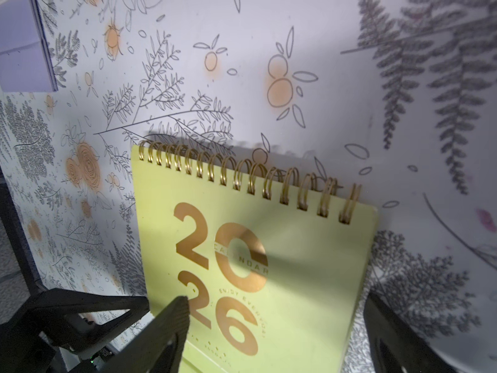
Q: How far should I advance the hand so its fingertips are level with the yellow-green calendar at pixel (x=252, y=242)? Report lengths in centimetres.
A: 2.1 cm
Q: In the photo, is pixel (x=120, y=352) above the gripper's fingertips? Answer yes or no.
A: No
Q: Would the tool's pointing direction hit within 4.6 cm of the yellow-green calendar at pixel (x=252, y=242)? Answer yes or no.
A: Yes
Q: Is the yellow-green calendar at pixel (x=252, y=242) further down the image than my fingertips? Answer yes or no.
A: No
